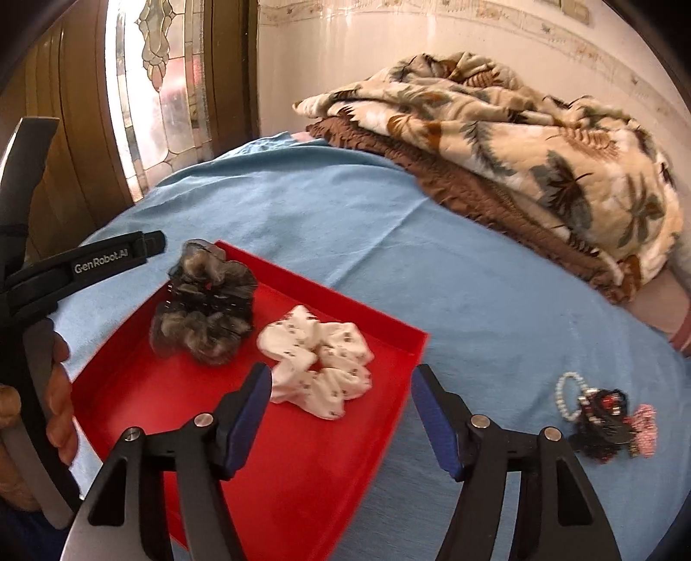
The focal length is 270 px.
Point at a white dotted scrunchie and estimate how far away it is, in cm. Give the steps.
Location: (298, 339)
Endpoints: (257, 343), (370, 381)
Apparent size = sqrt((370 - 257)^2 + (381 - 343)^2) = 119 px
Physical size ≈ 9.0 cm
Distance = focal length * physical size / apparent size = 270 * 9.0 / 119 = 20.4 cm
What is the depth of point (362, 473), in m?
0.158
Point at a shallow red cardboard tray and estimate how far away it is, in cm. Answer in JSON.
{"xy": [303, 482], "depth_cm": 15.3}
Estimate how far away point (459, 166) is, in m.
0.416
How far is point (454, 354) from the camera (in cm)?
24.0
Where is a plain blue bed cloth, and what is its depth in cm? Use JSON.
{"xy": [344, 219], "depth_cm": 38.3}
